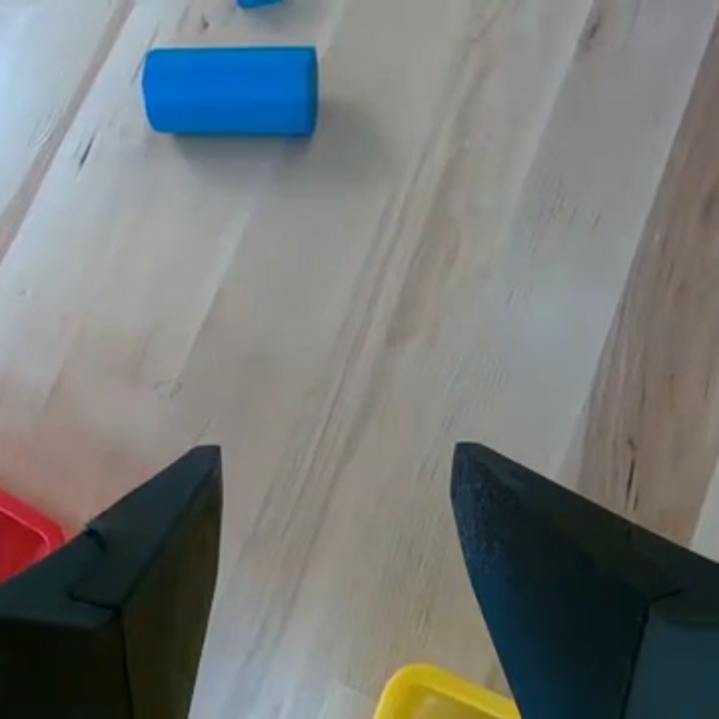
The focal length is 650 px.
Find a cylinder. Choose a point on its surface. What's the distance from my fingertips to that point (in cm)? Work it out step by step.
Where the fingertips would meet: pixel (345, 478), depth ≈ 11.0 cm
Cylinder: pixel (222, 90), depth ≈ 23.3 cm
Ahead = object depth - fingertip depth = 23.3 - 11.0 = 12.3 cm
Right of the fingertips ≈ -3.3 cm
Down from the fingertips ≈ -11.8 cm
Distance = sqrt(ahead^2 + right^2 + down^2) = sqrt(12.3^2 + (-3.3)^2 + (-11.8)^2) = 17.4 cm
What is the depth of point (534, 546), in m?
0.078
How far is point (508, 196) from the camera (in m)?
0.237
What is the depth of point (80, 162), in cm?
26.4
